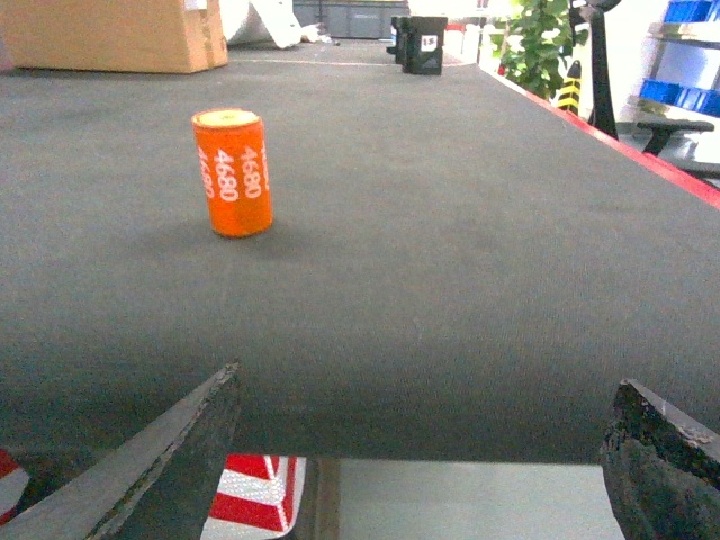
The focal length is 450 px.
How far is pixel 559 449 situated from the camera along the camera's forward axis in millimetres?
246

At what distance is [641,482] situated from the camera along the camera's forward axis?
83 millimetres

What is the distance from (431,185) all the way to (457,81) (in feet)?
2.461

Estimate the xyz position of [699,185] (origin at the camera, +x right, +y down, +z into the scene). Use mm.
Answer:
(341, -99, 464)

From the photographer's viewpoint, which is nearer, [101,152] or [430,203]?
[430,203]

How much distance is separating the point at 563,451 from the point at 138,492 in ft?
0.782

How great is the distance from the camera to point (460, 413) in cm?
23.7

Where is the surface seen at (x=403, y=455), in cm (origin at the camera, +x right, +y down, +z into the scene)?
(2.0, 9.8, 25.5)

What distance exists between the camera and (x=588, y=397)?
0.770 ft

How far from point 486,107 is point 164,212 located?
0.630 meters

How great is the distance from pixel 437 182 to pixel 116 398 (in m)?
0.334

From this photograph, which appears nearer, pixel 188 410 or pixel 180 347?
pixel 188 410

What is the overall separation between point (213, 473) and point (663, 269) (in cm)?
31.9

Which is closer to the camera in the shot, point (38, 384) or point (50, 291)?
point (38, 384)

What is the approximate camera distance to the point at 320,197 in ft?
1.321

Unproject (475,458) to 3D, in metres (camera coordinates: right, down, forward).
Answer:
(0.060, 0.100, 0.254)

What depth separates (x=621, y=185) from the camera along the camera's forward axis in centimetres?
45.4

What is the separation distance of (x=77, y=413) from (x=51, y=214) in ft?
0.676

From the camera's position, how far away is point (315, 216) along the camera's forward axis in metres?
0.367

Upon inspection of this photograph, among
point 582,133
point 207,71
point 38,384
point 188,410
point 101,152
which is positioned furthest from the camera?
point 207,71

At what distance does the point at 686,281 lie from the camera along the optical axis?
29.2 centimetres

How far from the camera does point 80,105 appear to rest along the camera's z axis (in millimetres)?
750

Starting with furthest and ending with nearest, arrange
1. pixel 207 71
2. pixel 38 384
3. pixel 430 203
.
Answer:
pixel 207 71
pixel 430 203
pixel 38 384
